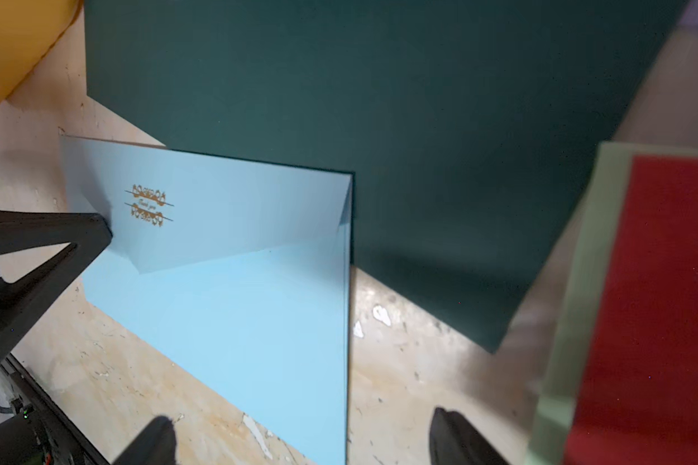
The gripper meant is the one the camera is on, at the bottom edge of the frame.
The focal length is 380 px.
The straight-line distance between the gripper tips and the dark green envelope located at (438, 62) is 3.6 inches.
For the fingers to line up with the light blue envelope located at (219, 273), the hand should shift 1.5 inches left.
The photo places the light blue envelope located at (219, 273) at a depth of 6.5 inches.
